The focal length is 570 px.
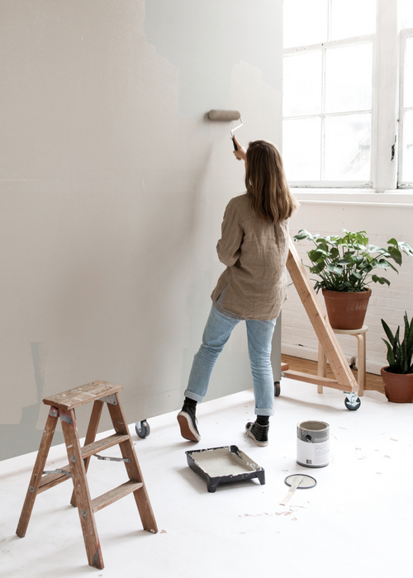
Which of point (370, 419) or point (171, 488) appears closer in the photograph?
point (171, 488)

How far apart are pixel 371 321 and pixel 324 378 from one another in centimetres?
72

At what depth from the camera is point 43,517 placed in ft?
6.84

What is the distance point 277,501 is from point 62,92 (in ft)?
5.79

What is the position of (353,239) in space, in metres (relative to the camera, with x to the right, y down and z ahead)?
(0.84, -0.29, 3.26)

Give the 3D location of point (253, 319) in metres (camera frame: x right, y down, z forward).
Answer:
(0.21, 0.14, 2.58)

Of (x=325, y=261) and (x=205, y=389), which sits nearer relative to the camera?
(x=205, y=389)

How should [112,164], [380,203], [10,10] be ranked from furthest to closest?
1. [380,203]
2. [112,164]
3. [10,10]

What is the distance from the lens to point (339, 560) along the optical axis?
5.87 feet

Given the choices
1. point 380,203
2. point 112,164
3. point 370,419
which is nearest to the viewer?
point 112,164

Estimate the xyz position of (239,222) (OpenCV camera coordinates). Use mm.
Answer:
(140, -285, 2449)

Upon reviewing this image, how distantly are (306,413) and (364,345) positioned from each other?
561 millimetres

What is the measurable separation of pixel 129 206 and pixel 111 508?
1.22 metres

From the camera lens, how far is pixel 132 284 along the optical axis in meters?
2.54

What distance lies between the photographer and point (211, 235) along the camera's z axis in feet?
9.29

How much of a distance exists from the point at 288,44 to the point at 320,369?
2.37m

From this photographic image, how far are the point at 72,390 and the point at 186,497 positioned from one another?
0.63 m

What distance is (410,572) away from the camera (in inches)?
67.8

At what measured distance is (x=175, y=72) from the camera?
101 inches

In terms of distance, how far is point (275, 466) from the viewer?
245 centimetres

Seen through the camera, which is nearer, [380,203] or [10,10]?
[10,10]

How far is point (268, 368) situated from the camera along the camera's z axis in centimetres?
267

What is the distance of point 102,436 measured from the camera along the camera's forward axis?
2.73 metres
